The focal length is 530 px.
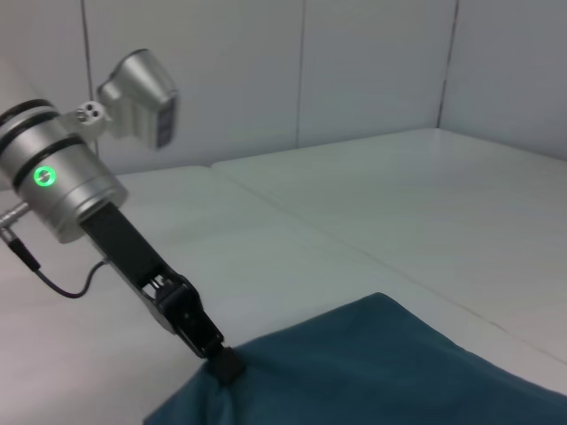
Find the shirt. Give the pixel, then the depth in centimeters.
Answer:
(372, 372), 42.8 centimeters

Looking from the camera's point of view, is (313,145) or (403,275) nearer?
(403,275)

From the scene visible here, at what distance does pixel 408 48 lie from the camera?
1.139m

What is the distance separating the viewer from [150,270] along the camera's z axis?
1.202 ft

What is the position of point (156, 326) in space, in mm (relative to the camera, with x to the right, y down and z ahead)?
(-120, 101, 488)

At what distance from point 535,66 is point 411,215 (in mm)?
500

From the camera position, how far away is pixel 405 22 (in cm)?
111.0

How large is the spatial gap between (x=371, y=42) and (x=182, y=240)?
2.109ft

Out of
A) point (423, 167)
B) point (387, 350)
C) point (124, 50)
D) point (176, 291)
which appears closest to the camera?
point (176, 291)

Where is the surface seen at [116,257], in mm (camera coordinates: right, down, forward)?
(-115, 29, 360)

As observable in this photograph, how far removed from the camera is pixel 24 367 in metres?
0.430

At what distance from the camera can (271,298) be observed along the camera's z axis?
0.537m

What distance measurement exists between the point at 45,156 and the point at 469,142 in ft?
3.171

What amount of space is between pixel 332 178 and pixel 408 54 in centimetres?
40.9

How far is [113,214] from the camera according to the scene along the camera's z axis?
1.202ft

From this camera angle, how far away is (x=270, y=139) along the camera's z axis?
1042 millimetres

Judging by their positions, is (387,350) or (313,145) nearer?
(387,350)

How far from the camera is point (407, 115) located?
121.4 centimetres
